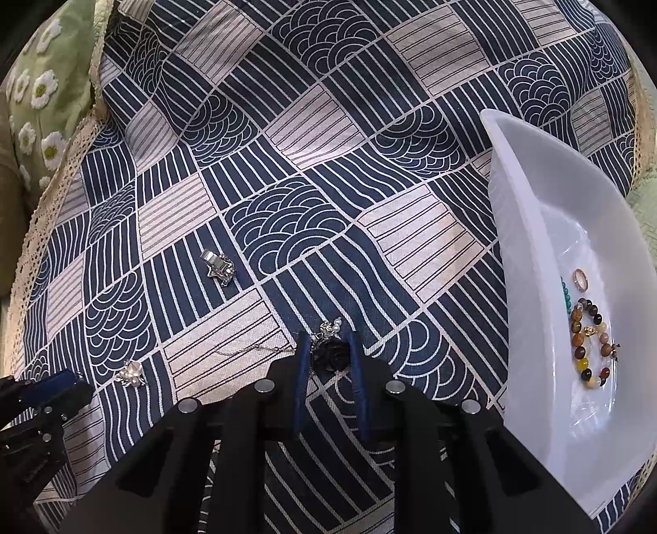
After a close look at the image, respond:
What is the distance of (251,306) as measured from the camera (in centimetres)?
14.2

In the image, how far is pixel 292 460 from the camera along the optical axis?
98 mm

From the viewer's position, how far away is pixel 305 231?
0.168m

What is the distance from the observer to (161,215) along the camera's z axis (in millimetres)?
183

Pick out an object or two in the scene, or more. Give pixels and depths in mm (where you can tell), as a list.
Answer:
- cloth (287, 123): 210 mm
- thin chain (256, 346)
- black rose (331, 356): 120 mm
- white tray (529, 246): 82 mm
- small ring (580, 279)
- bead bracelet (591, 345)

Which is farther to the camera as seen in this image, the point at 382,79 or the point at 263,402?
the point at 382,79

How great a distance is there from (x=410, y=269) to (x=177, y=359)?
15.2cm

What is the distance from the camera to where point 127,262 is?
0.523 feet

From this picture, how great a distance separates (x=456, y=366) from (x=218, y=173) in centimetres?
23.8

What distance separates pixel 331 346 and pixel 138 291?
0.144m

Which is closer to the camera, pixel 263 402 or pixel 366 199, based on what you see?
pixel 263 402

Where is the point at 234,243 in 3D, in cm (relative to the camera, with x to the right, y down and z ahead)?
(-6.3, -2.1, 16.5)

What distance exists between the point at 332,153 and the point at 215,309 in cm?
16.6

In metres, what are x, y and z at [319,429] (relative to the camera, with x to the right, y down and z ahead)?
(-0.004, 0.077, 0.107)

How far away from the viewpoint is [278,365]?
0.094 meters

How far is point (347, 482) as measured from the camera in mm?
93

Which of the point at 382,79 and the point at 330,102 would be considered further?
the point at 330,102

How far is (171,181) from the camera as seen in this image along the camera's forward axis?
0.206m
